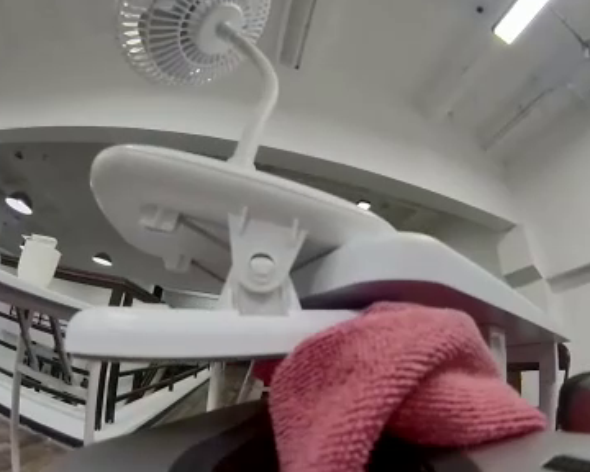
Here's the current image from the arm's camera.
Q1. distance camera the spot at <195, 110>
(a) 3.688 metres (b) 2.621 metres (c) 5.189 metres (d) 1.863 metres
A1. d

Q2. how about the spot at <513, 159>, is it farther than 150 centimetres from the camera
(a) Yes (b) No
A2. a

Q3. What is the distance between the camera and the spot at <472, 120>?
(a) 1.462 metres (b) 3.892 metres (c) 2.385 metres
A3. c

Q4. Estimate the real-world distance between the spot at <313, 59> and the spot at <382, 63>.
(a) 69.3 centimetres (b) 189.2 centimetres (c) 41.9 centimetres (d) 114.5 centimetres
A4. a

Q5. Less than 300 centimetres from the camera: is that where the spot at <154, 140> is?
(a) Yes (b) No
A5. a

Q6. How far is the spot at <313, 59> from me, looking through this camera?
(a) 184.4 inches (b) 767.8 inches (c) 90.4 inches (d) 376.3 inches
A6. c

